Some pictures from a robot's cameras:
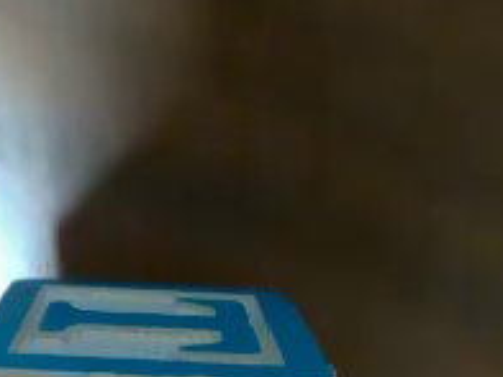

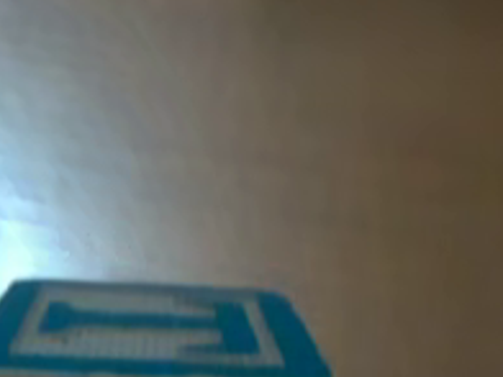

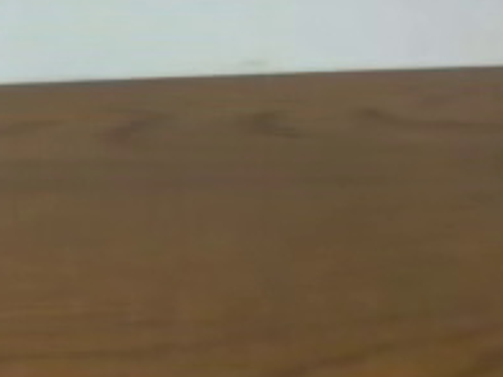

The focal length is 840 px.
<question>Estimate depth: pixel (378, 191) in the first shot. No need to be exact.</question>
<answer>4 in</answer>
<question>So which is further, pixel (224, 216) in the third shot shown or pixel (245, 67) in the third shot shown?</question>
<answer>pixel (245, 67) in the third shot shown</answer>
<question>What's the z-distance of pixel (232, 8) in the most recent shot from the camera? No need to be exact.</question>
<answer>24 in</answer>
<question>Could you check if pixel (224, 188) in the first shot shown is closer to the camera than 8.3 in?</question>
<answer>yep</answer>
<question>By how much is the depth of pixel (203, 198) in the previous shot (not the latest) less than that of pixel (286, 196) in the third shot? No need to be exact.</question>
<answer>12 in</answer>
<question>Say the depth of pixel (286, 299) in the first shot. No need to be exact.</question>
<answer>4 in</answer>
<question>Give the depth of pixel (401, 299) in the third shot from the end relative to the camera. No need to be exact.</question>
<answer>4 in</answer>
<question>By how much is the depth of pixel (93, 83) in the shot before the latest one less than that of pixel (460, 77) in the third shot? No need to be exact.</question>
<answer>18 in</answer>
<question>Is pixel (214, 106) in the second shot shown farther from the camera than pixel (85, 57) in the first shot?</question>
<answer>yep</answer>
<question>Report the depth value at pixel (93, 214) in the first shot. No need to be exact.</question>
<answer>4 in</answer>
